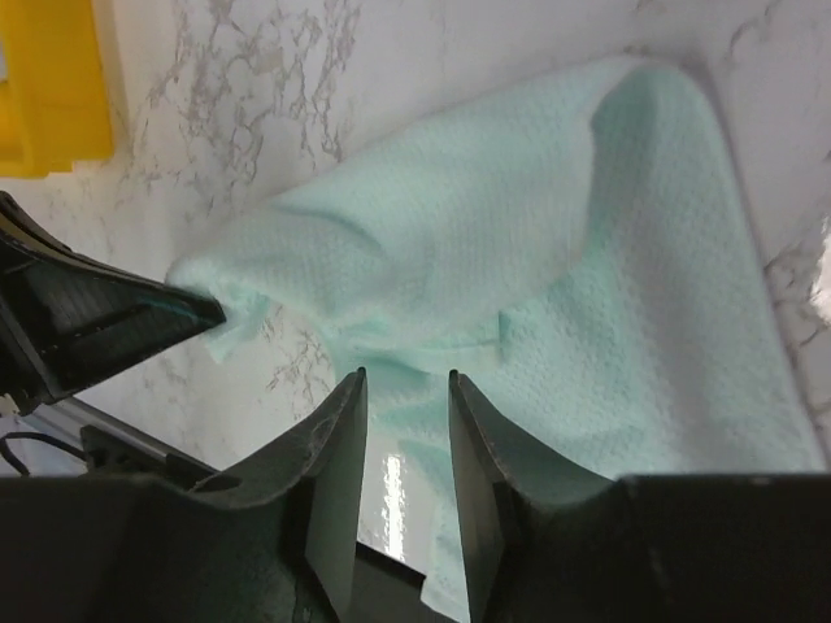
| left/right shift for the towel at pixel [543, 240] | right by 53 mm |
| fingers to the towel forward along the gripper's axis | 69 mm |
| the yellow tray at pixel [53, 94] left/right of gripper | left |
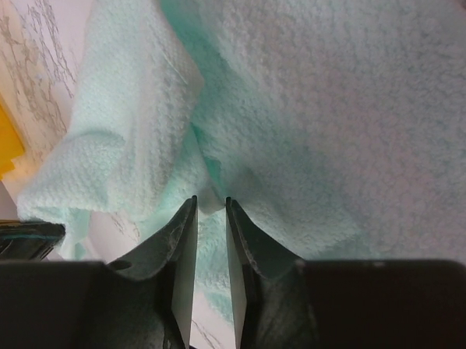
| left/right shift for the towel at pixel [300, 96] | right by 31 mm |
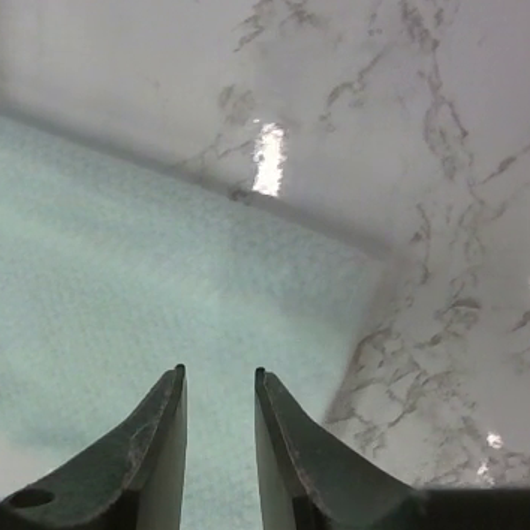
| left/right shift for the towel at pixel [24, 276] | left by 77 mm |
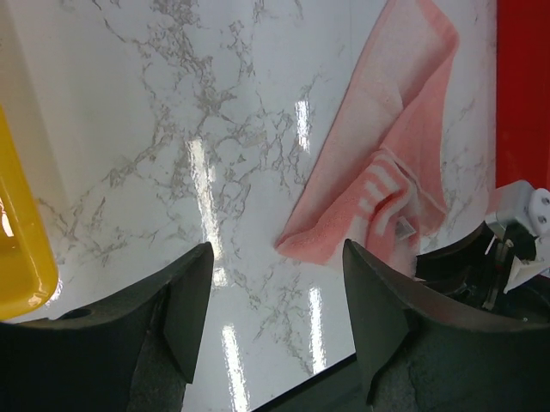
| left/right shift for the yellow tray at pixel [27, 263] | left by 135 mm |
